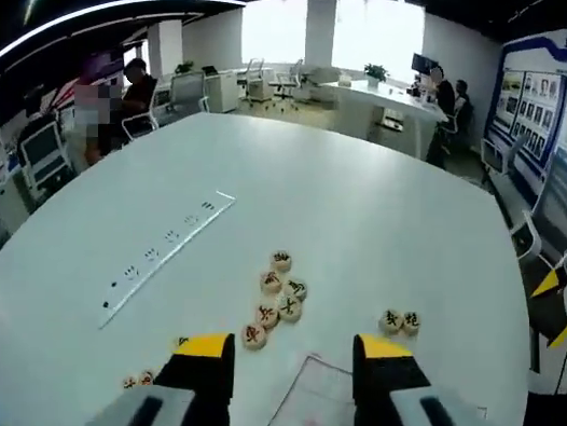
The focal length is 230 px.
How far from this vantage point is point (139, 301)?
0.227 meters

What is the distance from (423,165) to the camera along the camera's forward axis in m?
0.542

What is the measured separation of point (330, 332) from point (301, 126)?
2.094 ft

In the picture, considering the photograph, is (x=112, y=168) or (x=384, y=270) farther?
(x=112, y=168)

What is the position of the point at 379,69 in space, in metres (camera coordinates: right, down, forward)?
(1.147, -1.777, 2.186)

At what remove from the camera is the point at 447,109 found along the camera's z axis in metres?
2.180

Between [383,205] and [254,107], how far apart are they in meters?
4.011

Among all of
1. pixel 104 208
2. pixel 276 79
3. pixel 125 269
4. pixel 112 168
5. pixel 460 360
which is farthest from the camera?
pixel 276 79

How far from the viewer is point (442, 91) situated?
2.130 meters

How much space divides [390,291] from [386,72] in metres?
2.946

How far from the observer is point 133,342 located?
0.184 metres

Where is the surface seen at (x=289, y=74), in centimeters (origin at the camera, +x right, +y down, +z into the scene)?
(9.8, -259.3, 369.2)

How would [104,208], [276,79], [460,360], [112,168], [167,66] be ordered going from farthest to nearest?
[167,66] > [276,79] > [112,168] > [104,208] > [460,360]

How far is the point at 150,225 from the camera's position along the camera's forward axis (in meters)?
0.333

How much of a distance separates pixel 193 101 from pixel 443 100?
311.8 centimetres

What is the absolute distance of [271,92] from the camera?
398.1 centimetres

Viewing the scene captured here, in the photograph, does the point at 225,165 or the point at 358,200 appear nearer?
the point at 358,200

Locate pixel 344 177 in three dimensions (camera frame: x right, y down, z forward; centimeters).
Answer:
(12.5, -7.5, 45.5)

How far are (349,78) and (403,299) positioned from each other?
90.08 inches

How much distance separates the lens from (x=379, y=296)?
0.245 meters

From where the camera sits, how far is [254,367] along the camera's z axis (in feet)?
0.595

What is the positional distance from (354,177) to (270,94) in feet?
13.784

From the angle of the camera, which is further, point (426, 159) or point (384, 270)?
point (426, 159)
